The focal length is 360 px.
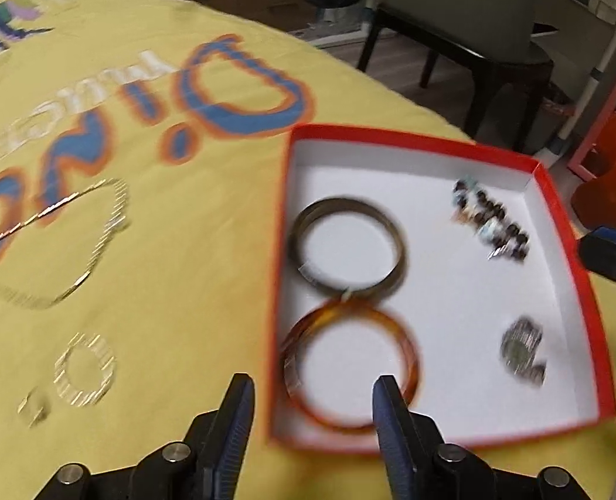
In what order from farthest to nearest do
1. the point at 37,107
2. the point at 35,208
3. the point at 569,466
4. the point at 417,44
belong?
the point at 417,44
the point at 37,107
the point at 35,208
the point at 569,466

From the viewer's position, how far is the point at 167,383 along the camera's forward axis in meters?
0.174

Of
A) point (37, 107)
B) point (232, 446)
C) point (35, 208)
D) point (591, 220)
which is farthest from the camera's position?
point (591, 220)

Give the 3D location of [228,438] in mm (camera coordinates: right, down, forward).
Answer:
(-20, 46, 80)

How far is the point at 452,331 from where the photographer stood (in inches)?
7.98

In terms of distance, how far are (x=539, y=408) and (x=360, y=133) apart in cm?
21.9

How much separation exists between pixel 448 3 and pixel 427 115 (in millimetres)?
560

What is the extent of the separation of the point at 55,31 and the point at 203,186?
71.7cm

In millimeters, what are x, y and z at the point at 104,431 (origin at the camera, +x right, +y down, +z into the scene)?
(-111, 94, 154)

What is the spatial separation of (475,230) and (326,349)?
0.143 m

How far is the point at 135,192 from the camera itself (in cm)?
24.6

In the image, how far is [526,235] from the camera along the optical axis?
236mm

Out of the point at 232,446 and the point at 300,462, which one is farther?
the point at 300,462

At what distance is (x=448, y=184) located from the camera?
269mm

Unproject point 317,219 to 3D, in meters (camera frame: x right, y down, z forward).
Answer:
(0.007, -0.021, 0.240)

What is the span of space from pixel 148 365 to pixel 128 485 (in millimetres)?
124

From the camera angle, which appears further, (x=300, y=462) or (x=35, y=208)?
(x=35, y=208)

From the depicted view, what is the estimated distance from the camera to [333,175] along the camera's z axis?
0.265 meters

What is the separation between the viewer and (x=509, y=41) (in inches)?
24.67

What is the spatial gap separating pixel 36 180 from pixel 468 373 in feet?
1.213

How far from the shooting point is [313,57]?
0.406 meters

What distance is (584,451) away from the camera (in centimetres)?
15.6

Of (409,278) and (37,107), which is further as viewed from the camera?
(37,107)
